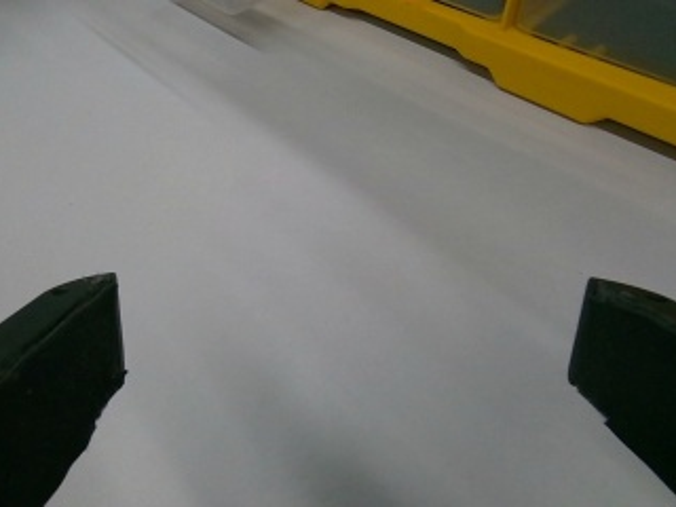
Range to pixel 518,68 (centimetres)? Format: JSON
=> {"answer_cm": 24.1}
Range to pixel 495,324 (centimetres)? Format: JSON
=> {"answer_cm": 17.0}
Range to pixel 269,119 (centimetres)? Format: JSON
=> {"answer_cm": 24.8}
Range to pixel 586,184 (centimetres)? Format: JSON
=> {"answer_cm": 21.1}
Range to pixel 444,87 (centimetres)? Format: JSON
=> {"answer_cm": 26.0}
